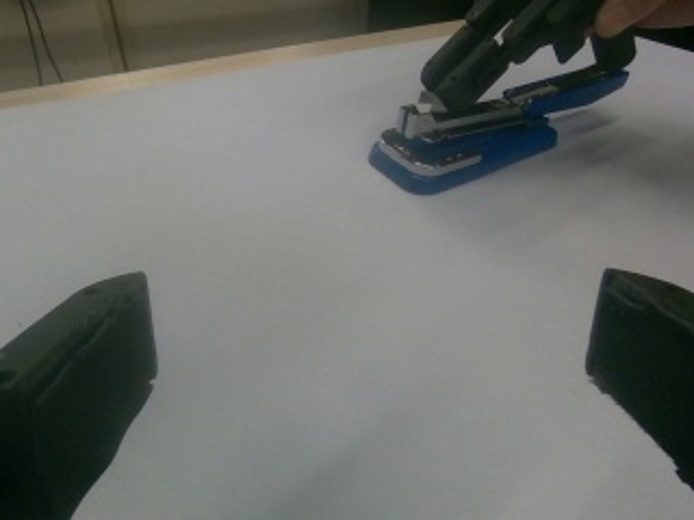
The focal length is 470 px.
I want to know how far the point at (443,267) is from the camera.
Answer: Roughly 23.2 cm from the viewpoint.
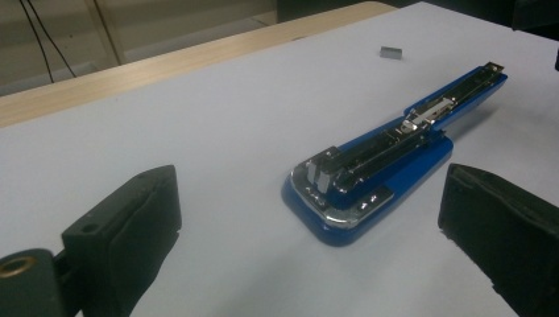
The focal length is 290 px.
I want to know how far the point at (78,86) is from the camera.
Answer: Roughly 31.1 cm from the viewpoint.
